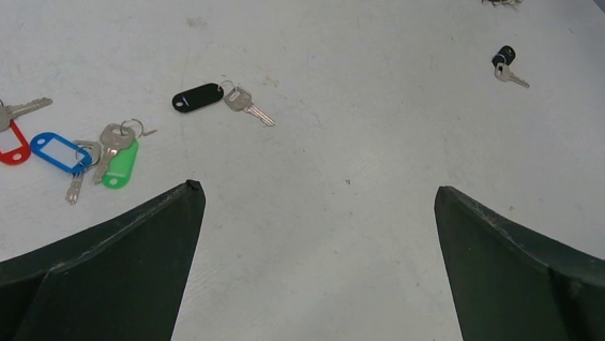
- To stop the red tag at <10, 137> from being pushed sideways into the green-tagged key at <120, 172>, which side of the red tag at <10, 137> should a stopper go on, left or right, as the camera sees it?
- right
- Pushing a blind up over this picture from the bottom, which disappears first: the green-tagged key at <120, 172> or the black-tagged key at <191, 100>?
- the green-tagged key
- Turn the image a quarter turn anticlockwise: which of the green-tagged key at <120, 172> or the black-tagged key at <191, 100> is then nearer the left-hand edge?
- the black-tagged key
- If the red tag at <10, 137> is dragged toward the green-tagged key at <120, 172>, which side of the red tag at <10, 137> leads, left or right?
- right
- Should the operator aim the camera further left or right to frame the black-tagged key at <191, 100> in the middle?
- left
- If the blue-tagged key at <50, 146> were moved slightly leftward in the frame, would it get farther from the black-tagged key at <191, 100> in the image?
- yes
